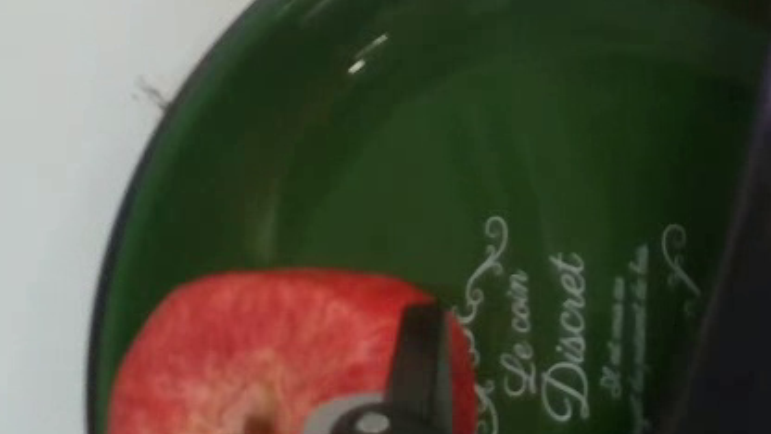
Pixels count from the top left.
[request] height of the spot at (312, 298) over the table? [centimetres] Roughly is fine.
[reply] 6cm
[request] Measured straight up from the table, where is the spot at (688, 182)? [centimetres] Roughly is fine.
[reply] 0cm
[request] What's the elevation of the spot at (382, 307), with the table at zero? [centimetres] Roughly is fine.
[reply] 6cm
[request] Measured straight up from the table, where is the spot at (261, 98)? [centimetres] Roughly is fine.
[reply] 2cm
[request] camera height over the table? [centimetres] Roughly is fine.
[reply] 27cm
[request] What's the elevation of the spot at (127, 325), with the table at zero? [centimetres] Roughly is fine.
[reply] 3cm
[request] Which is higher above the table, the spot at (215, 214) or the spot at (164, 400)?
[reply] the spot at (164, 400)
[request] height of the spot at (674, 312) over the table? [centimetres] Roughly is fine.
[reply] 0cm
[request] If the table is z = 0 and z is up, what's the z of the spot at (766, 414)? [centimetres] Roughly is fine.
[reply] 5cm
